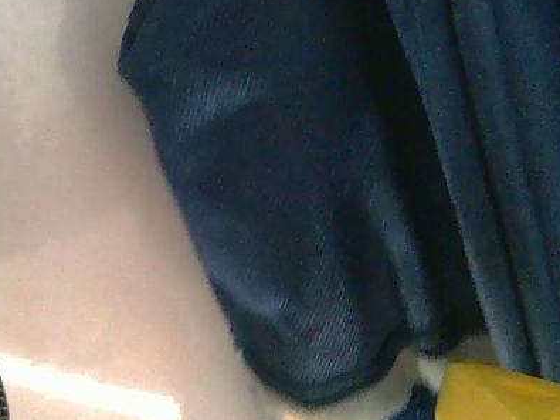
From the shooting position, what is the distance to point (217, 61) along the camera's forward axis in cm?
11.2

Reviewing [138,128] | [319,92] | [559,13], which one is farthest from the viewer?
[138,128]

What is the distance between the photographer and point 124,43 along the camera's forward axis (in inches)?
4.66

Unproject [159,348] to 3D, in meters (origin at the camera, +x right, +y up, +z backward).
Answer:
(-0.034, -0.039, -0.157)

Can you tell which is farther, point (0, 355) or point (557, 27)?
point (0, 355)

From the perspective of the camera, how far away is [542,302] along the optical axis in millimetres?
109

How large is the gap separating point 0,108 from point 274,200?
0.064m

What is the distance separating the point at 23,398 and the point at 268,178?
87 millimetres

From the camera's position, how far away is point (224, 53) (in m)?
0.112

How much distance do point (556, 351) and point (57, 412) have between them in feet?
0.392

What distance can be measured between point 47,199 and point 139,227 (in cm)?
2.5

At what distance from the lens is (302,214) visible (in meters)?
0.119

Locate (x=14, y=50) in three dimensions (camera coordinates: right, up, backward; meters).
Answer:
(-0.058, 0.035, -0.115)

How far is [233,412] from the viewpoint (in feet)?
0.586

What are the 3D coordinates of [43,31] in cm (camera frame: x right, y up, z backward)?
(-5.3, 4.0, -11.7)

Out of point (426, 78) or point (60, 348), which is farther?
point (60, 348)

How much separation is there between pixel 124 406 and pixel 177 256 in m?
0.046

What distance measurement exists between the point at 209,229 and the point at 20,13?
0.207ft

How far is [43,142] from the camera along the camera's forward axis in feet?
0.408

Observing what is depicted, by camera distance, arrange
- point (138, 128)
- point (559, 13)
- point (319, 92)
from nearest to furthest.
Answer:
point (559, 13) → point (319, 92) → point (138, 128)

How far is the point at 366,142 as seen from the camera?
11.9 centimetres

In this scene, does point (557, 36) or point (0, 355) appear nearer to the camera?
point (557, 36)

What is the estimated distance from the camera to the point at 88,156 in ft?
0.430
